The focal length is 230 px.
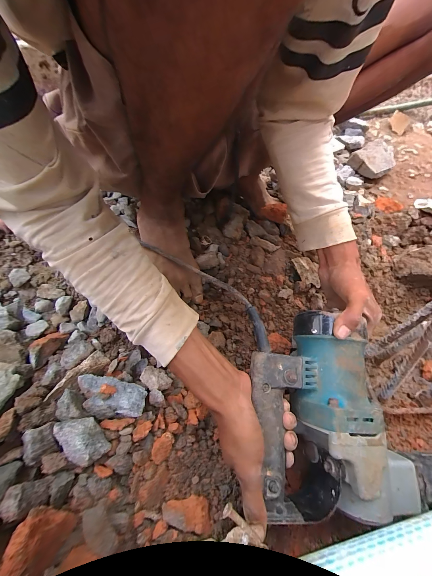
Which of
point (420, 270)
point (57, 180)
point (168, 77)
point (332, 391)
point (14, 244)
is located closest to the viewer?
point (168, 77)

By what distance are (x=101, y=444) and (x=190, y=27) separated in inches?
14.24

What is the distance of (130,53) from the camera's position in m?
0.15

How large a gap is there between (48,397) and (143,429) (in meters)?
0.12

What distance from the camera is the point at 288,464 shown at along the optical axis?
26.4cm

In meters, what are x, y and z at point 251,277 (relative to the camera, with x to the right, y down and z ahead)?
(0.075, -0.022, 0.478)

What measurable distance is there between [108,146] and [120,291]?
0.624 ft

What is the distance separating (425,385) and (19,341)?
70.1 cm

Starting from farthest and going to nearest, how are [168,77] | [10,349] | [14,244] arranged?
[14,244] → [10,349] → [168,77]

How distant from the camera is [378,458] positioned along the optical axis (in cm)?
24.8

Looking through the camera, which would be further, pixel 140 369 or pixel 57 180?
pixel 140 369

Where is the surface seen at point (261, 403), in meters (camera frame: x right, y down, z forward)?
(0.053, 0.133, 0.263)

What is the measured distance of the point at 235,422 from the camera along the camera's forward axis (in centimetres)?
23.1

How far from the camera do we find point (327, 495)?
0.852 feet

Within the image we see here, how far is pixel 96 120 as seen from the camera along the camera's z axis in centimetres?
24.3

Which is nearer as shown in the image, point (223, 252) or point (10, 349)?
point (10, 349)

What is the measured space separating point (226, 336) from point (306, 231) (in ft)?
0.77

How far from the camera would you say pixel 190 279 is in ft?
1.38

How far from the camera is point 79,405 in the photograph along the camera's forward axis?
27.5 centimetres

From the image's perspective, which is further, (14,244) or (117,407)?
(14,244)

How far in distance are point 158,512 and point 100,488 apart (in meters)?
0.08

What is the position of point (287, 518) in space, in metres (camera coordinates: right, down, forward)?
(0.076, 0.241, 0.238)

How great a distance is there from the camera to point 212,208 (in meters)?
0.54
